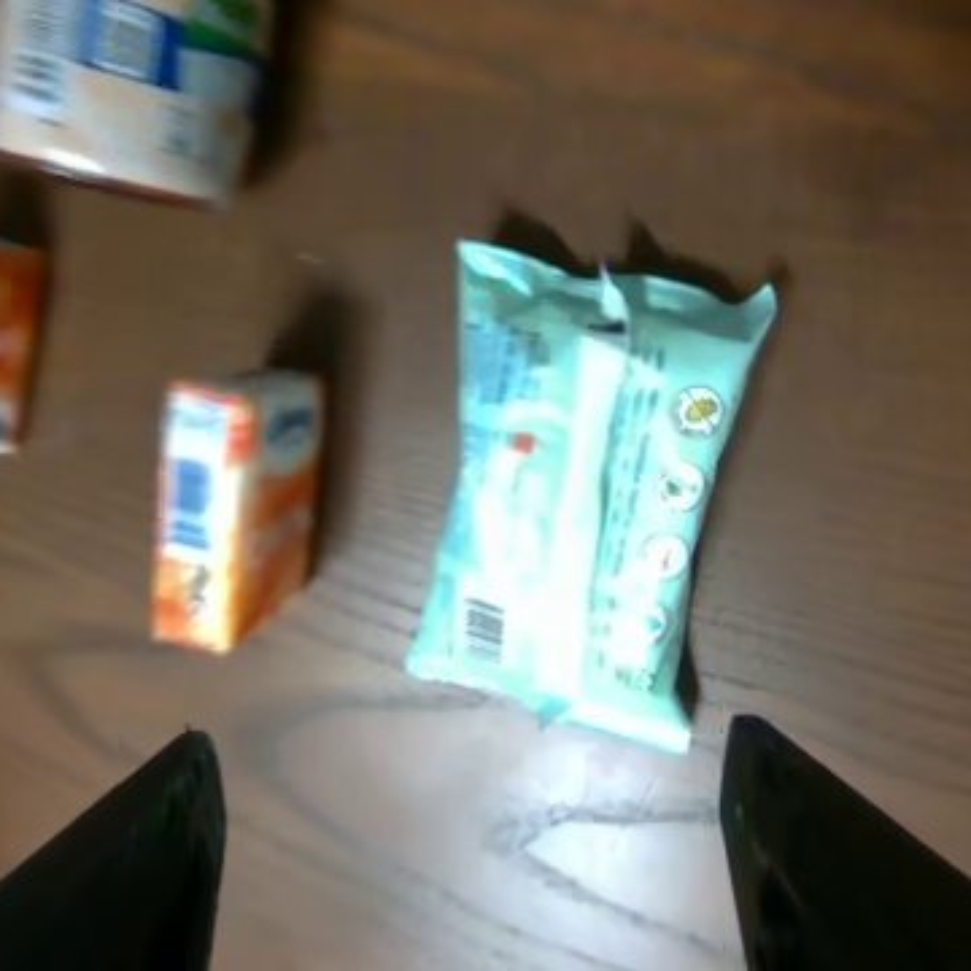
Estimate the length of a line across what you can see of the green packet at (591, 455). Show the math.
Real span: about 12.5 cm
Endpoints: (552, 719), (618, 276)
Apparent span = sqrt((618 - 552)^2 + (719 - 276)^2) = 448 px
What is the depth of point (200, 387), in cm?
22.6
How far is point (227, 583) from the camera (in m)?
0.236
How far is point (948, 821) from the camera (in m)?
0.238
